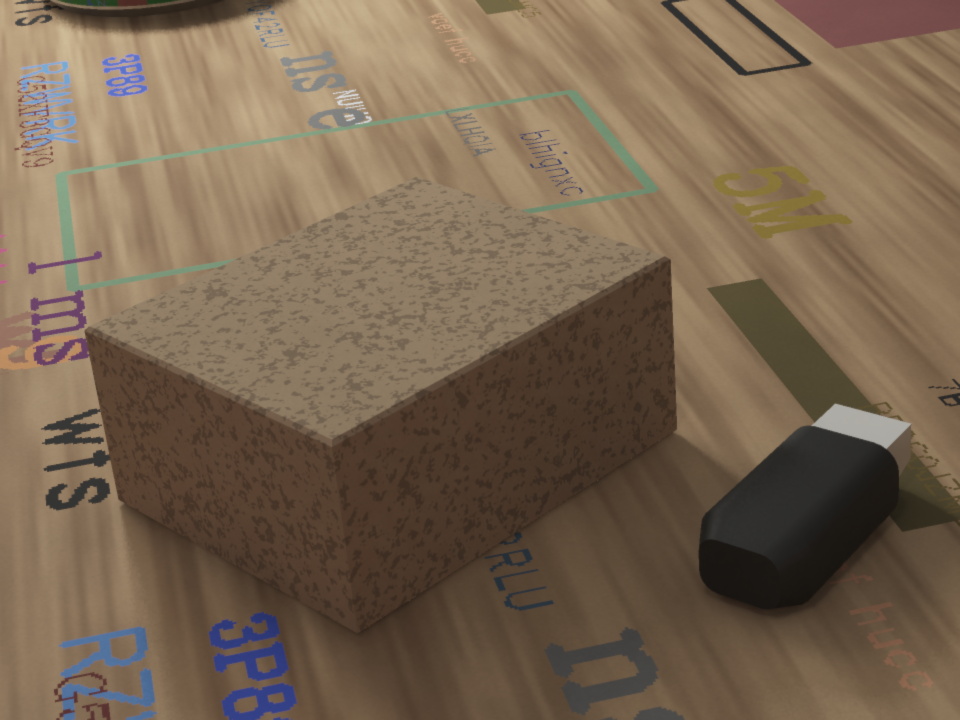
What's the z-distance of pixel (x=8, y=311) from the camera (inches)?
18.1 inches
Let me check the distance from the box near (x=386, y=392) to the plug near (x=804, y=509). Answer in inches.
2.9 inches
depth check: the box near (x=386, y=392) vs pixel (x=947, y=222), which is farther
pixel (x=947, y=222)
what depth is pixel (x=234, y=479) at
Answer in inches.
13.5 inches
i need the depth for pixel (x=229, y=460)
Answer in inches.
13.4 inches
